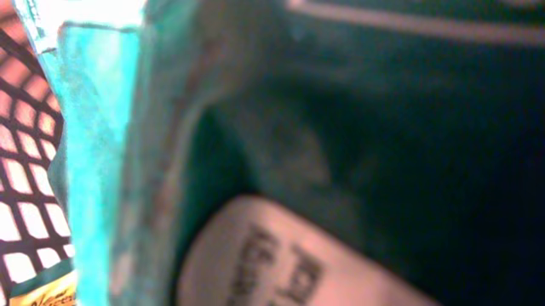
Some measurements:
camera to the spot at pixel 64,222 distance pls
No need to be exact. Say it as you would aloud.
twenty-one centimetres
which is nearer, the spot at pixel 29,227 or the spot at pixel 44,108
the spot at pixel 29,227
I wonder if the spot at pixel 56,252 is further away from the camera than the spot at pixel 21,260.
yes
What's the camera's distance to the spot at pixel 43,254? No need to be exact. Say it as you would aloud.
eighteen centimetres
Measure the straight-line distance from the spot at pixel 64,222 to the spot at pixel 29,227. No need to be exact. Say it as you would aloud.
three centimetres
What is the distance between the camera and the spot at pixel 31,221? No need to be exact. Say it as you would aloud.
nineteen centimetres
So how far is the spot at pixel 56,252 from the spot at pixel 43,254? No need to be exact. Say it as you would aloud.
one centimetre
